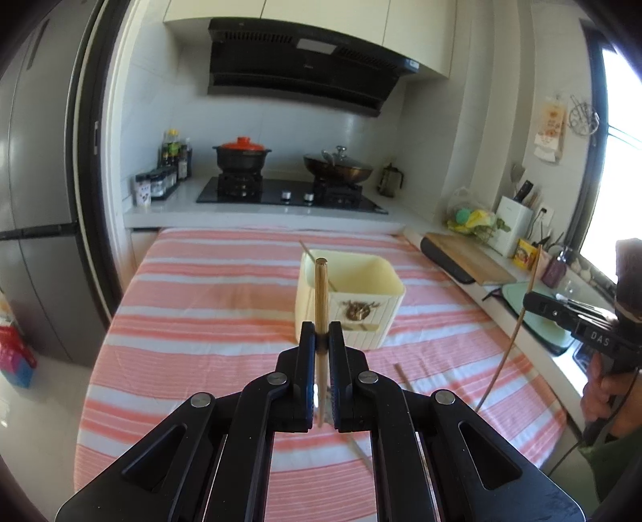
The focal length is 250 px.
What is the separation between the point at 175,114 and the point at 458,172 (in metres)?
1.40

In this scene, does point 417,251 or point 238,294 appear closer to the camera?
point 238,294

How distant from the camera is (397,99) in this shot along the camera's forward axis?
3.842 feet

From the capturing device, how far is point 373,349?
0.42 m

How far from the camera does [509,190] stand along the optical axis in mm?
880

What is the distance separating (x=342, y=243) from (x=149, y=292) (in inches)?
22.54

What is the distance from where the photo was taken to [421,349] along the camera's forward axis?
1.428 ft

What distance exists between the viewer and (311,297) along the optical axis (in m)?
0.35

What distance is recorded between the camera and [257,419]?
5.3 cm

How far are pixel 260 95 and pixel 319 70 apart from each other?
298 mm

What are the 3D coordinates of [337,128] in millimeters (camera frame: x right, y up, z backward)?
(102, 745, -1201)

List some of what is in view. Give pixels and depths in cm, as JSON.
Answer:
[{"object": "cream utensil holder", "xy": [350, 299], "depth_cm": 35.1}, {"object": "wooden chopstick", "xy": [321, 297], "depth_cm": 11.6}]

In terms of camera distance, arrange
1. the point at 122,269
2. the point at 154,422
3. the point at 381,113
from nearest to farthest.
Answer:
1. the point at 154,422
2. the point at 122,269
3. the point at 381,113

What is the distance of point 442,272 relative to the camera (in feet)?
2.46

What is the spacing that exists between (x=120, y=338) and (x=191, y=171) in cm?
102.1

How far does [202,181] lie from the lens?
1011 mm

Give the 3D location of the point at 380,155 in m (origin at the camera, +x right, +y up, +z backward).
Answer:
(0.364, 0.651, -1.334)

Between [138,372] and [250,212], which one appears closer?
[138,372]
